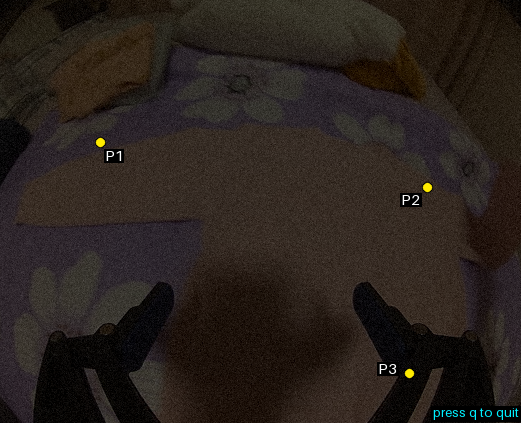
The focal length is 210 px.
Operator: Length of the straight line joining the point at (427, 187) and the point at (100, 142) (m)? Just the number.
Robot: 0.572
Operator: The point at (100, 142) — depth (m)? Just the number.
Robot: 0.272
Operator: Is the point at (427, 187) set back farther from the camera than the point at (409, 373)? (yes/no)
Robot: yes
